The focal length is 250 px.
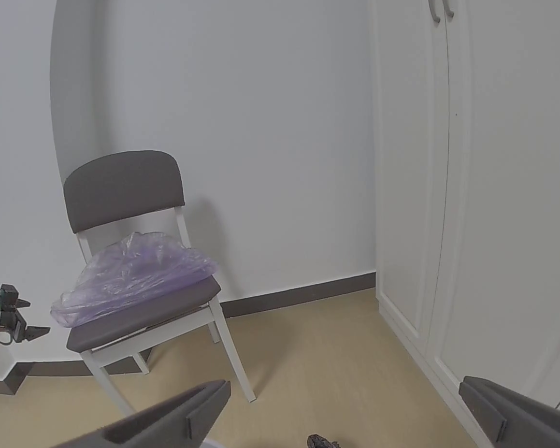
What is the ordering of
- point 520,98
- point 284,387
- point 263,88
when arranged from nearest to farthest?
1. point 520,98
2. point 284,387
3. point 263,88

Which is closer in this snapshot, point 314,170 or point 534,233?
point 534,233

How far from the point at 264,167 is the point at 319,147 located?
0.802 feet

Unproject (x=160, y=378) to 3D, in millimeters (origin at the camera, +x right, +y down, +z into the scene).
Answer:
(-504, 581, 863)

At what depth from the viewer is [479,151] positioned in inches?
14.54

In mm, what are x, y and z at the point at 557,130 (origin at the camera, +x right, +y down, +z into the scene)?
(365, -151, 202)

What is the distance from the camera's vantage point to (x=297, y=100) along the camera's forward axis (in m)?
0.980

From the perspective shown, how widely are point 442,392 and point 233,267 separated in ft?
3.159

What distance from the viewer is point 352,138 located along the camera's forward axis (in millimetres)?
1034

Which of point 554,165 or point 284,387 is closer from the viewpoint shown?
point 554,165

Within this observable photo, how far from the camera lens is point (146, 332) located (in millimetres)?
537

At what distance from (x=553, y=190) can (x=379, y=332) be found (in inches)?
33.69

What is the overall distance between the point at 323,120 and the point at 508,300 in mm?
923

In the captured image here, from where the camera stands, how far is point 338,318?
1049 mm

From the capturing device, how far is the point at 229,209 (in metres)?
1.073

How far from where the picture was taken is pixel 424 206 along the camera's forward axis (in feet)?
1.902

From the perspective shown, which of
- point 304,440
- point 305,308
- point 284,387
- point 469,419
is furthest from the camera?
point 305,308

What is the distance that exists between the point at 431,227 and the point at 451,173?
15.8 centimetres

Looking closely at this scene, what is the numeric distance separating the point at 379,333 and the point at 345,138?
0.837 m

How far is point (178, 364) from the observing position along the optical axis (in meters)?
0.933

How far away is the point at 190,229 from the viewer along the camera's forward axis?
1077 millimetres

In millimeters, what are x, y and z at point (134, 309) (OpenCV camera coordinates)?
(-350, 186, 547)
